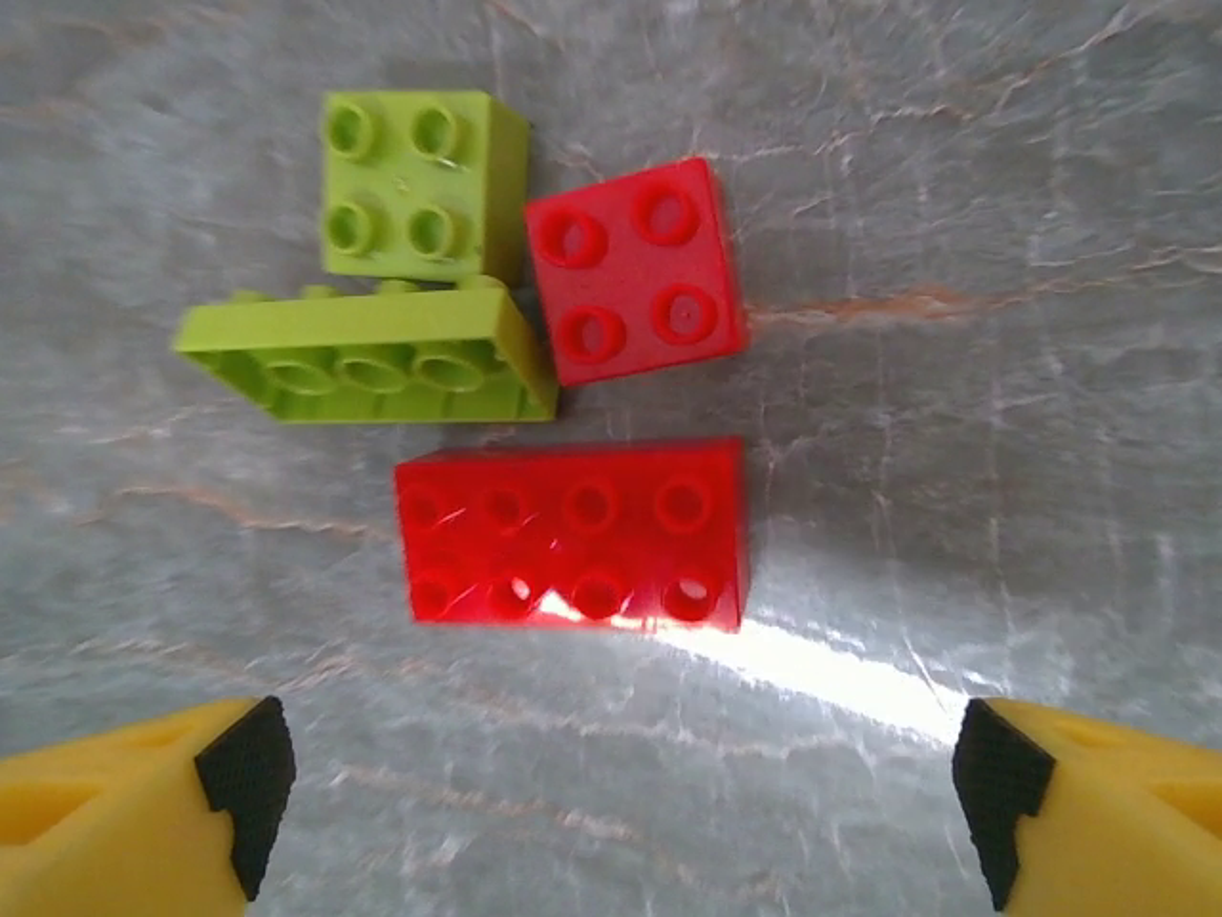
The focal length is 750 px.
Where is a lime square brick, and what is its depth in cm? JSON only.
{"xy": [422, 182], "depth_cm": 12.9}
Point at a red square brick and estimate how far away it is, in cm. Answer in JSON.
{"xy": [634, 274], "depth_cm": 12.2}
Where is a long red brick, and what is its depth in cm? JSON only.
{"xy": [575, 533], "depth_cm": 13.2}
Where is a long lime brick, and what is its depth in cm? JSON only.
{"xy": [373, 352], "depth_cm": 13.2}
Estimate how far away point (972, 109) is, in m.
0.12
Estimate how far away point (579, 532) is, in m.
0.13
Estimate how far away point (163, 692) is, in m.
0.19
